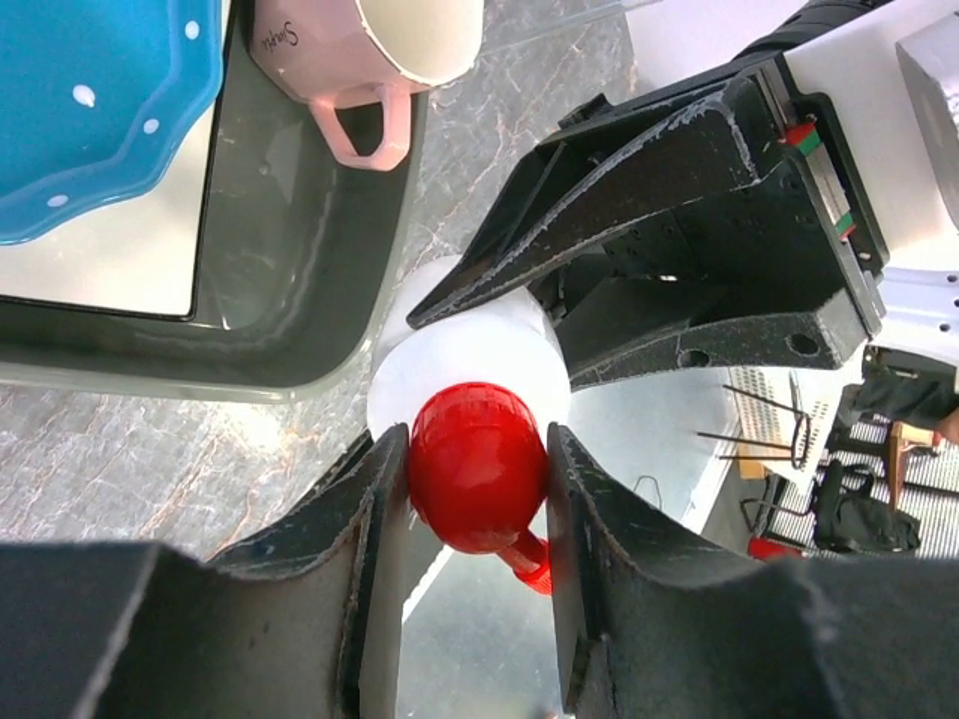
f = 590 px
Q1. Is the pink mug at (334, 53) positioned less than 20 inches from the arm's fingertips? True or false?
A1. true

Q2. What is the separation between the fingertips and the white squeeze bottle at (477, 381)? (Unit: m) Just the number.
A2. 0.014

